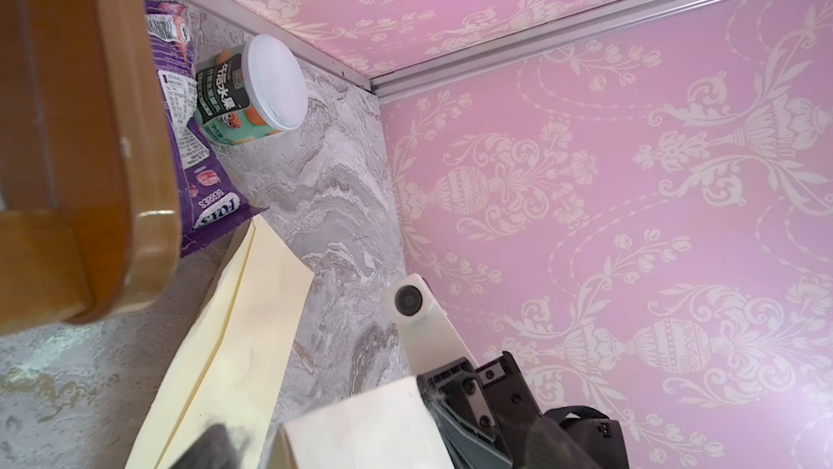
Moving straight along its axis, the tool tip reaches the level of the purple snack bag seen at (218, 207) after 18 cm.
Moving straight along its axis, the tool tip reaches the level of the paper seen at (233, 353) after 17 cm.
Relative to the end effector, the purple snack bag falls on the left.
The side offset from the fingertips to the paper seen at (233, 353) works out to 12 cm left.
